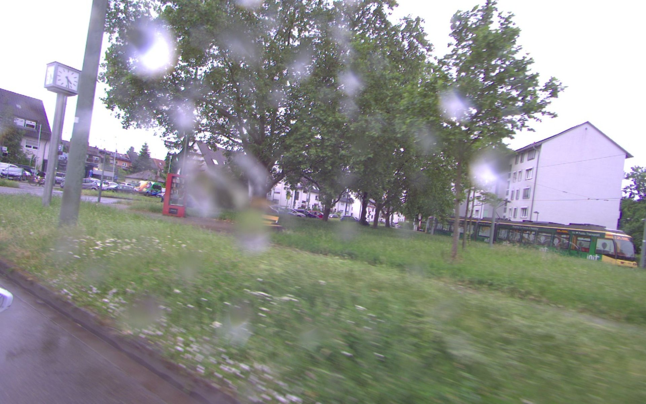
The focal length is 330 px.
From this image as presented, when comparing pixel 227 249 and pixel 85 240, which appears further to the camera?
pixel 227 249

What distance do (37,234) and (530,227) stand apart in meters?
37.1

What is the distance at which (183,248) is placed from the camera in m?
6.68

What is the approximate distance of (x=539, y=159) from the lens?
4464 centimetres

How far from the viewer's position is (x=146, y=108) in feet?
63.2

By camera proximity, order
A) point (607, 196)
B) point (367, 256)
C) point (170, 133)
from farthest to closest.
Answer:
1. point (607, 196)
2. point (170, 133)
3. point (367, 256)

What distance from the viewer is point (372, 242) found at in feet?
55.5

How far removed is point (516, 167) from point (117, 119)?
51.8 metres

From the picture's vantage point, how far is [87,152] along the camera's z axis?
7.12 metres

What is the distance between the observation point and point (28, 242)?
5.79 meters

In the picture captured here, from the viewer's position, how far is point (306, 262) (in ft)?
21.7

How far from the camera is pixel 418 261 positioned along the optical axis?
11811 millimetres

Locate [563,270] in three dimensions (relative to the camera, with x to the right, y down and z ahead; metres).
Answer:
(9.38, 2.23, 13.06)

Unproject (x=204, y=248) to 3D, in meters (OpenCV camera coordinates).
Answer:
(-2.45, 0.74, 6.78)

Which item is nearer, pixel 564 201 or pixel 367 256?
pixel 367 256

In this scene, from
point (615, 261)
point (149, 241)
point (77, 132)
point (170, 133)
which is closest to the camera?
point (149, 241)

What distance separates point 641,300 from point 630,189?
67219mm

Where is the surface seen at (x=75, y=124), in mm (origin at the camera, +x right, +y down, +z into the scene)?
(-5273, -1770, 7022)

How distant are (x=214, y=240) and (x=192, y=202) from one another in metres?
23.6

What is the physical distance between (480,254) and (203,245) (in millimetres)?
14283

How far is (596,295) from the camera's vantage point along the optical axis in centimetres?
824

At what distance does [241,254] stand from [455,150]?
10.3 m

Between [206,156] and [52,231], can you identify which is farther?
[206,156]
